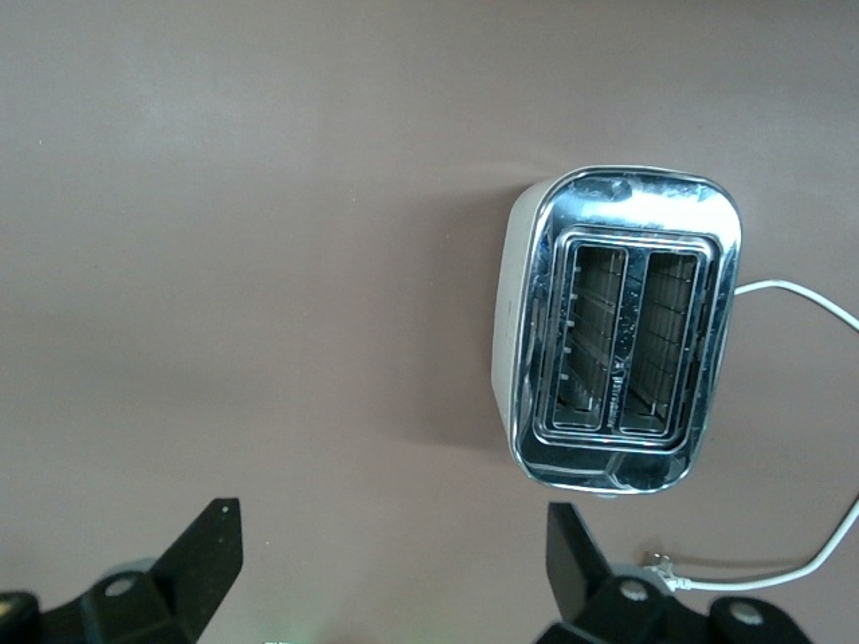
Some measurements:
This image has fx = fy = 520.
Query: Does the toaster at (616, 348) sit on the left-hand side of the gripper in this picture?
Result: No.
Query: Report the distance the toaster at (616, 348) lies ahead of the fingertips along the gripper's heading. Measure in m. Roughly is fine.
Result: 0.22 metres.
